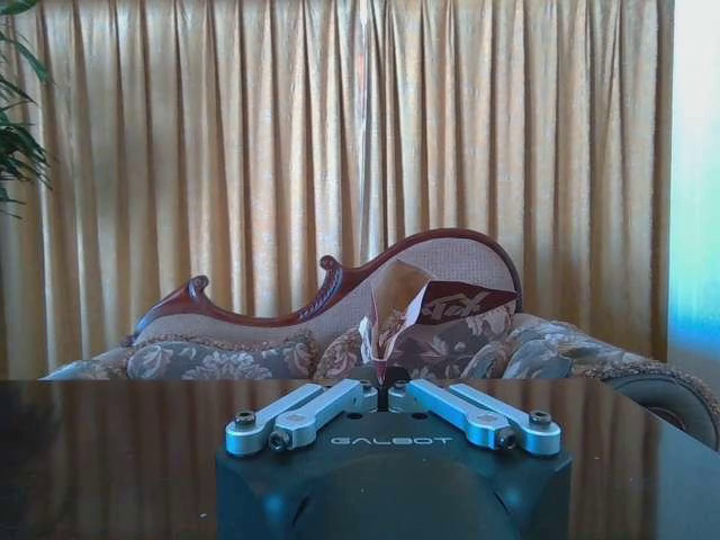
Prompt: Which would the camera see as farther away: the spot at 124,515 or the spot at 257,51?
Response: The spot at 257,51

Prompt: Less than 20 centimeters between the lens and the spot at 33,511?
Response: No

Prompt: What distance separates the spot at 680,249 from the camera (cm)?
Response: 191 centimeters

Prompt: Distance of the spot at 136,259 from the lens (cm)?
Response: 246 centimeters

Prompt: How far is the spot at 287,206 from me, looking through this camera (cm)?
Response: 240 centimeters

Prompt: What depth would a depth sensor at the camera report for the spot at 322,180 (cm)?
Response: 237 centimeters

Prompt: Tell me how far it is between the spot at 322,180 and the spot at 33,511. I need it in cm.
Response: 213 centimeters

